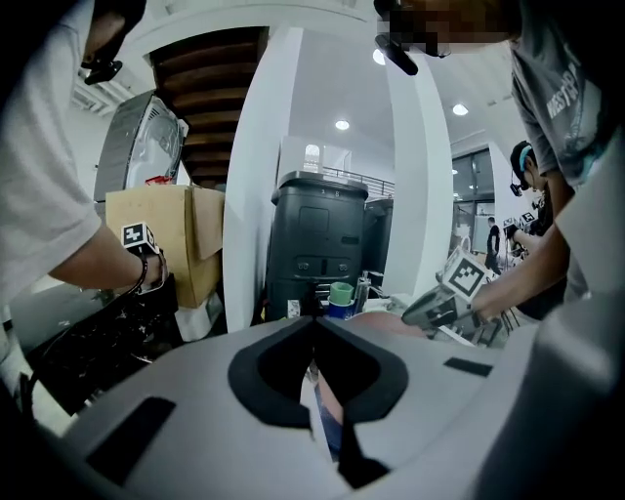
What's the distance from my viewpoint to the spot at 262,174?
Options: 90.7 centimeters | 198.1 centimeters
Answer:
90.7 centimeters
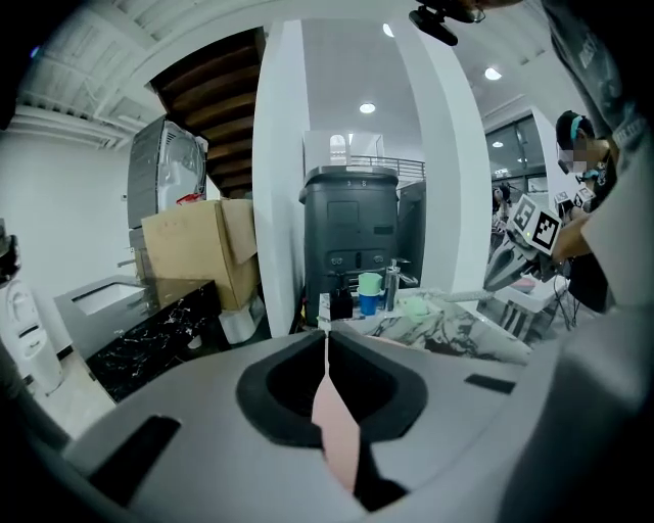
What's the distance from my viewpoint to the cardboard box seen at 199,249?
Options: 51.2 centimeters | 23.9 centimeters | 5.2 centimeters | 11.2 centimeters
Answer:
51.2 centimeters
